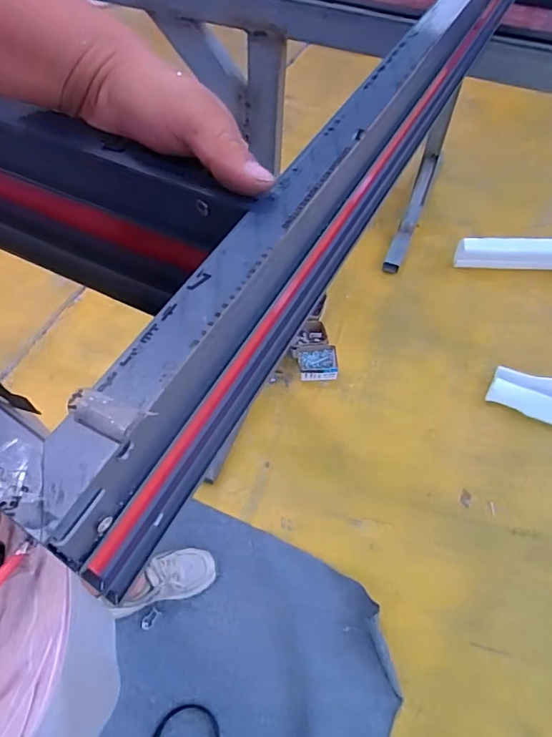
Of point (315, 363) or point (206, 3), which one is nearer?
point (206, 3)

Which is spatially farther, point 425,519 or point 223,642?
point 425,519

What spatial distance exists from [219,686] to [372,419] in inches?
29.39

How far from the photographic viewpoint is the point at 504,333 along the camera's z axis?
1558mm

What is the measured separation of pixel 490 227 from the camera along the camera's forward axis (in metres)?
1.86

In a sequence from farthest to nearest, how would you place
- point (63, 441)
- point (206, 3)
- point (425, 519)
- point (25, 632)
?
1. point (425, 519)
2. point (206, 3)
3. point (25, 632)
4. point (63, 441)

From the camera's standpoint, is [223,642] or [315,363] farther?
[315,363]

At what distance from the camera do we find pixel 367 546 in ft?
3.98

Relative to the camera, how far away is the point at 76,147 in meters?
0.30

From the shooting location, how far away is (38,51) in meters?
0.27

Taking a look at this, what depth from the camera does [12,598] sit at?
321mm

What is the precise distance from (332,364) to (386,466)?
330 millimetres

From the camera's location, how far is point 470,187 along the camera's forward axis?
2.01m

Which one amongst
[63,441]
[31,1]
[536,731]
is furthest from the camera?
[536,731]

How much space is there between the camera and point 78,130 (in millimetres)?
309

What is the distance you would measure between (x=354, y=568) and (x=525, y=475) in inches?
20.44

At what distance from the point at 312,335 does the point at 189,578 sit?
0.77 meters

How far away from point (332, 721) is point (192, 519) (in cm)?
51.9

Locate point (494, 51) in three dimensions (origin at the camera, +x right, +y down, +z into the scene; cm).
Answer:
(29.3, -42.5, 68.0)

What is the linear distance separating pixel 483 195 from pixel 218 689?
1876 millimetres

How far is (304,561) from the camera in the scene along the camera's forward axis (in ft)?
3.93

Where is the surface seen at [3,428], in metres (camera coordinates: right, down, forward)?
(-0.104, 0.023, 0.193)

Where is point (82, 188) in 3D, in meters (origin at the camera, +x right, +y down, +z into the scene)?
(-0.126, -0.117, 0.329)
